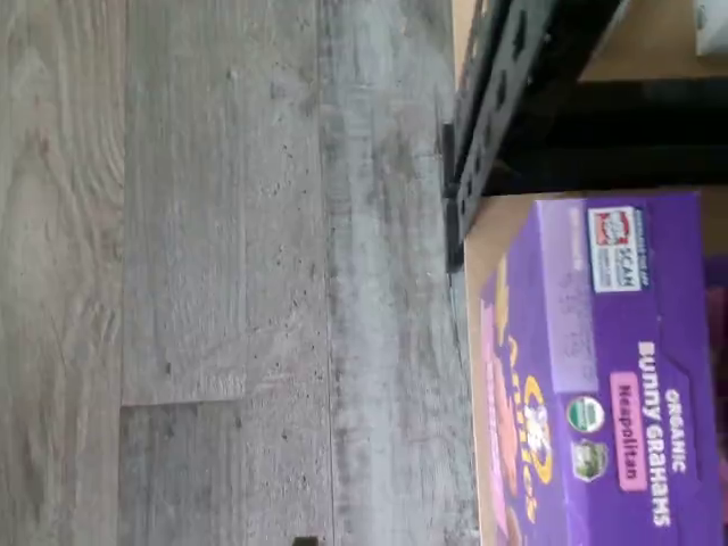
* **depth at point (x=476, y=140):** 0.328 meters
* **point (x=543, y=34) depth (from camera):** 0.186 meters
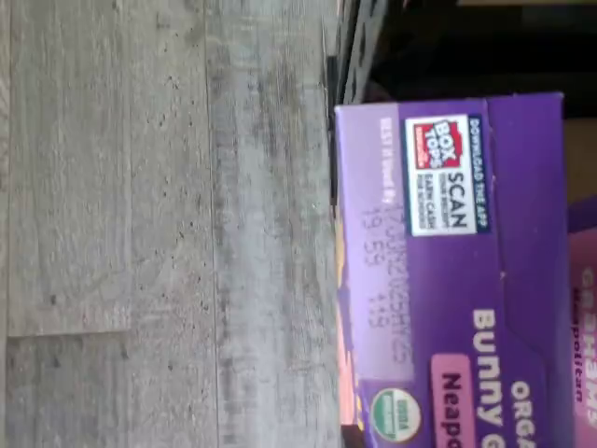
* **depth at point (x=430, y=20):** 0.230 meters
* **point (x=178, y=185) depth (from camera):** 0.402 meters
